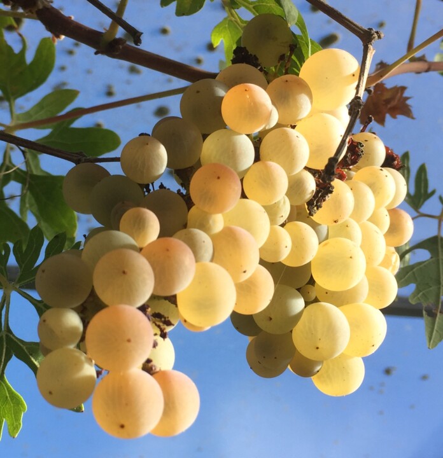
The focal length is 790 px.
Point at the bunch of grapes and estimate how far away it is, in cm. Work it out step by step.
Location: (226, 243)
Endpoints: (58, 406), (357, 78)
Size in pixels = √((357 - 58)² + (406 - 78)²) = 444 px
Actual size ≈ 11.4 cm
Depth = focal length × actual size / size in pixels = 790 × 11.4 / 444 = 20.3 cm
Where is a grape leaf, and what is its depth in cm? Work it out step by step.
Location: (386, 104)
Endpoints: (361, 110), (410, 98)
Size in pixels = √((410 - 361)² + (110 - 98)²) = 50 px
Actual size ≈ 2.1 cm
Depth = focal length × actual size / size in pixels = 790 × 2.1 / 50 = 33.2 cm
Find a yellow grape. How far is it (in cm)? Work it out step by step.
Location: (128, 403)
Endpoints: (93, 414), (162, 393)
Size in pixels = √((162 - 93)² + (414 - 393)²) = 72 px
Actual size ≈ 1.5 cm
Depth = focal length × actual size / size in pixels = 790 × 1.5 / 72 = 16.5 cm
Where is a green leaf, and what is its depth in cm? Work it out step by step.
Location: (83, 140)
Endpoints: (37, 140), (119, 142)
Size in pixels = √((119 - 37)² + (142 - 140)²) = 82 px
Actual size ≈ 3.2 cm
Depth = focal length × actual size / size in pixels = 790 × 3.2 / 82 = 30.8 cm
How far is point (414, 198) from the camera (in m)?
0.365
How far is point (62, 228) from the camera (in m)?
0.296
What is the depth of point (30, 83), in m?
0.301
